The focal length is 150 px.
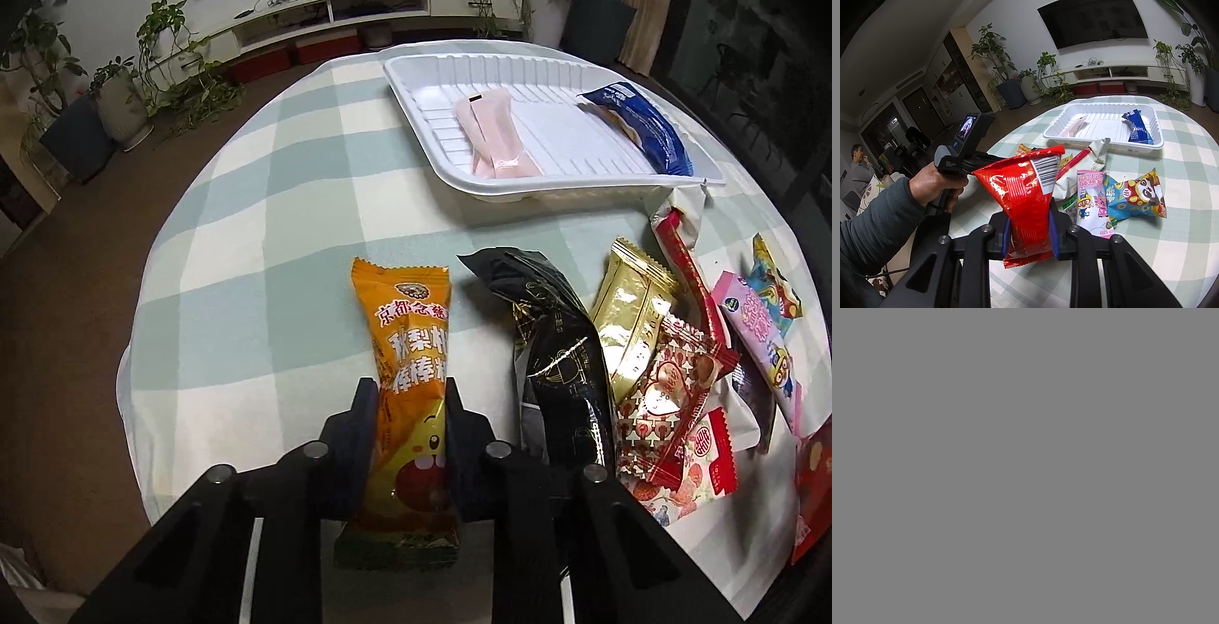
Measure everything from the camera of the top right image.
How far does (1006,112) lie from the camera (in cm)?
254.3

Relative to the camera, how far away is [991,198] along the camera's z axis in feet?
0.955

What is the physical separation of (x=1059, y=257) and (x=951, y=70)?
12.935 feet

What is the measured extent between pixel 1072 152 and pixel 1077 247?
0.828 feet

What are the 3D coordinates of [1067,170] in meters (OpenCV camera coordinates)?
(0.057, 0.011, 0.221)

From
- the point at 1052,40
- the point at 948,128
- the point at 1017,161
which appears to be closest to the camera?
the point at 1017,161

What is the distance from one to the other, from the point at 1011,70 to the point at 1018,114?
33.70 inches

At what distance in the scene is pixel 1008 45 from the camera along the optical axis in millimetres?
1854

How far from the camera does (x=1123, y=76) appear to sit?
1.261 metres

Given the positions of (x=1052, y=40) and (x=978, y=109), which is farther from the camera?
(x=978, y=109)

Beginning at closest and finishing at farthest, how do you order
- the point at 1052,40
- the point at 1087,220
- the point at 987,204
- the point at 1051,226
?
the point at 1051,226 → the point at 1087,220 → the point at 987,204 → the point at 1052,40

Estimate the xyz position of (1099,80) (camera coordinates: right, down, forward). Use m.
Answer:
(0.917, -1.097, 1.527)

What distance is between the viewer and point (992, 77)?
8.461 feet

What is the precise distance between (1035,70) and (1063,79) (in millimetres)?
635

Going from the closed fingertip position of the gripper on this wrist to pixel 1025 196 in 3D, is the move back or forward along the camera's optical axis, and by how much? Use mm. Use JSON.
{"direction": "back", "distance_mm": 27}

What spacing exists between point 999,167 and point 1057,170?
46 mm

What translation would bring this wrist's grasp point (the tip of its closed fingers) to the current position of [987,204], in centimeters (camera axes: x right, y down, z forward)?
(-8.9, 4.5, 15.4)

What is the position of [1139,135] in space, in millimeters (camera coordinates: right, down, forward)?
(214, -55, 221)

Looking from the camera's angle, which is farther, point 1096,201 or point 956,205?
point 956,205

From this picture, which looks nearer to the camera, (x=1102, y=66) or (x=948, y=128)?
(x=1102, y=66)

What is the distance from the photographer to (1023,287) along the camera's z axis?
0.136 metres

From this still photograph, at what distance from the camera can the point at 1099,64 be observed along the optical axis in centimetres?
135.2

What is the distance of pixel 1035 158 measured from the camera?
0.118 m

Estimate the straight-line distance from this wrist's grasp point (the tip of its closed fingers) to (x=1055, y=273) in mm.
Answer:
105

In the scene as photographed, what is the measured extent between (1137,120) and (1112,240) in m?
0.281

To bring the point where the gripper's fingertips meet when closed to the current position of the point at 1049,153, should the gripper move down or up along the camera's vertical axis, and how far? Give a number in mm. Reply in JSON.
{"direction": "up", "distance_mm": 45}

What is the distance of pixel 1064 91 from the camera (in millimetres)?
1760
